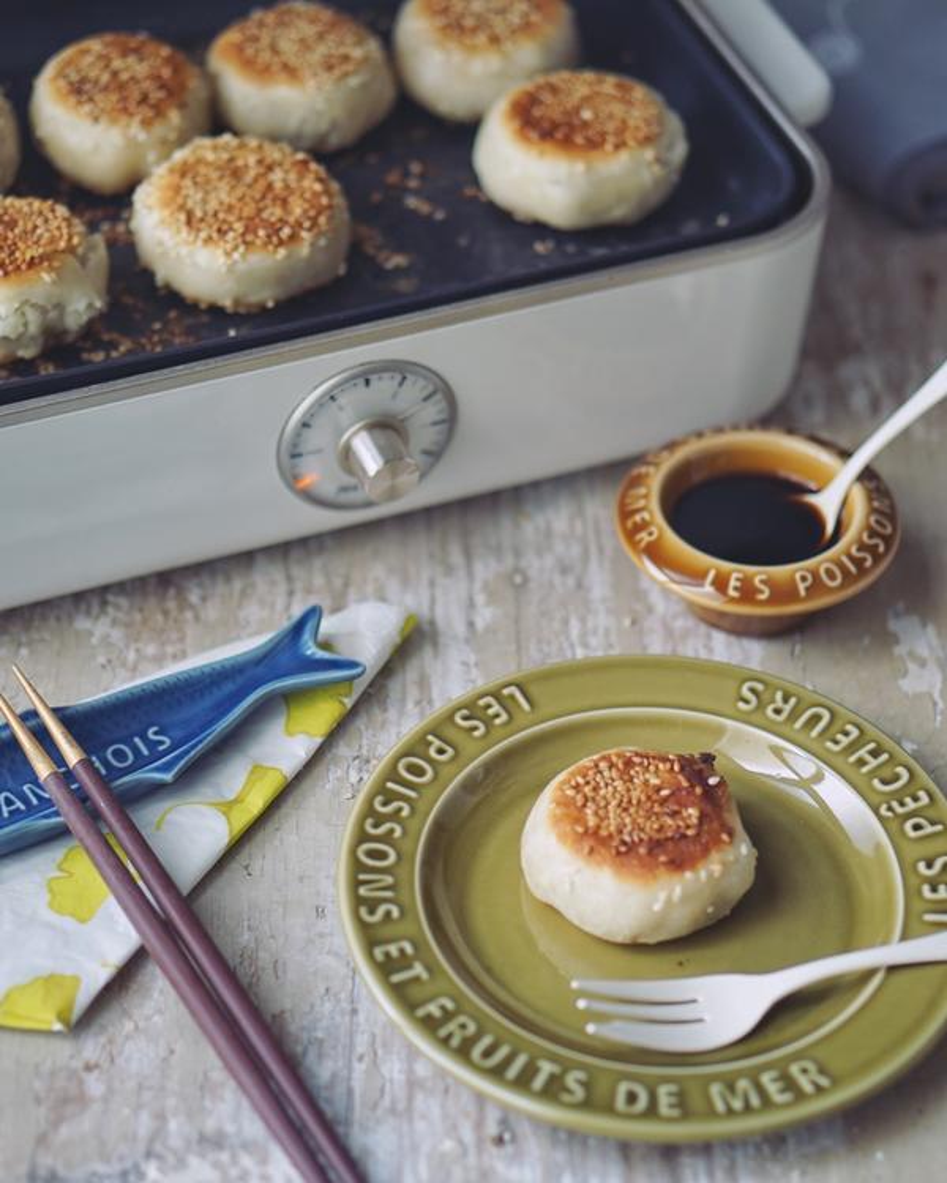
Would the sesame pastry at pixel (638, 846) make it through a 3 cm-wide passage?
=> no
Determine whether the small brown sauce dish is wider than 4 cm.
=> yes
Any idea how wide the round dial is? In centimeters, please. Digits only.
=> 5.8
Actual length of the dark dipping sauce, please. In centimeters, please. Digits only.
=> 5.3
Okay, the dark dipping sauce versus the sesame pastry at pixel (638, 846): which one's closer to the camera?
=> sesame pastry
